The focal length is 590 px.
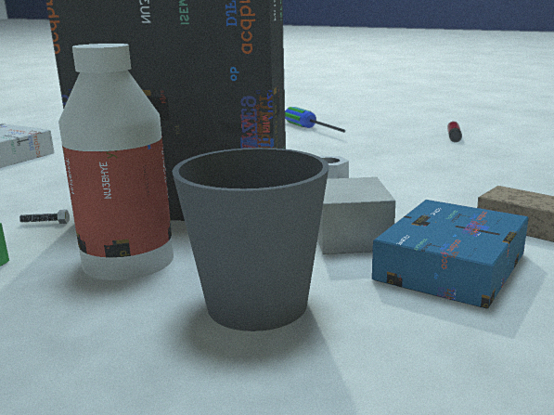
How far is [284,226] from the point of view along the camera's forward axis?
270 millimetres

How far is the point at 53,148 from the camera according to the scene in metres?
0.65

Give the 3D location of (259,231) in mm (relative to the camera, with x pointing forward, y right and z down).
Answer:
(267, -8, 11)

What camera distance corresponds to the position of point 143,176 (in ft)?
1.12

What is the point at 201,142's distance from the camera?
421 millimetres

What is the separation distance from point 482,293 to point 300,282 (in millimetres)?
98

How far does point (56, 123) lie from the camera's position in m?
0.81

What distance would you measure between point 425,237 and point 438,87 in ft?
2.52

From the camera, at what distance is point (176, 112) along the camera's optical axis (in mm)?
416

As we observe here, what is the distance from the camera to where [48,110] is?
0.90 m

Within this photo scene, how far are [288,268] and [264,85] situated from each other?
0.16 metres

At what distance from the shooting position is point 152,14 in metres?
0.40

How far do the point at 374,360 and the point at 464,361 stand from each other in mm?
41

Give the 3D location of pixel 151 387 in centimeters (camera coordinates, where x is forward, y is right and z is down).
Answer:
(25.4, -5.4, 7.8)

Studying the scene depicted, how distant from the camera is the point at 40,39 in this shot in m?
2.44

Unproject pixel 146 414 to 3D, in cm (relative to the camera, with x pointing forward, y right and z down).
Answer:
(23.8, -5.3, 8.4)
